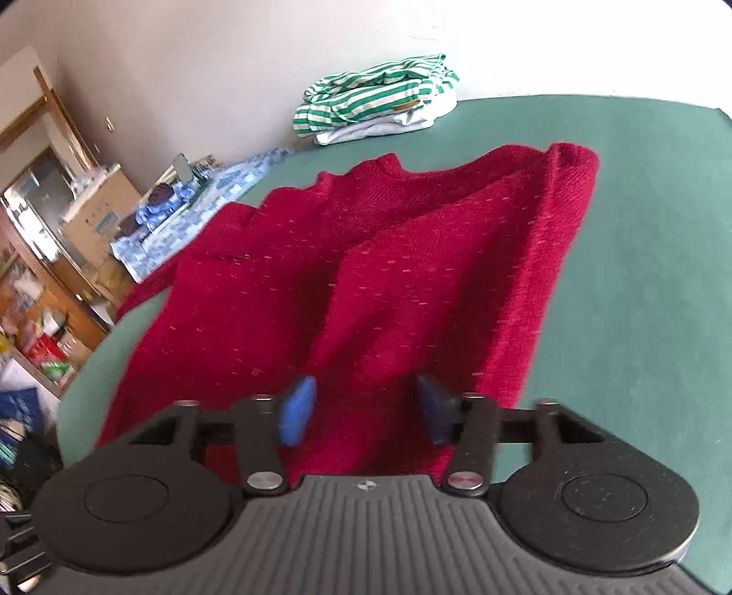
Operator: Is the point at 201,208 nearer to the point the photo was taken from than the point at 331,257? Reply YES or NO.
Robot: NO.
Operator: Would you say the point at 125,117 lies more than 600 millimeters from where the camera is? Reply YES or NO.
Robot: YES.
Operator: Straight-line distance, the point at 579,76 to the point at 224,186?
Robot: Roughly 715 millimeters.
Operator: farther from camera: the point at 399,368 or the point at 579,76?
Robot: The point at 579,76.
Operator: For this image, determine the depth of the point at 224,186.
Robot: Roughly 681 millimeters.
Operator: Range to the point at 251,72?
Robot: Roughly 638 millimeters.
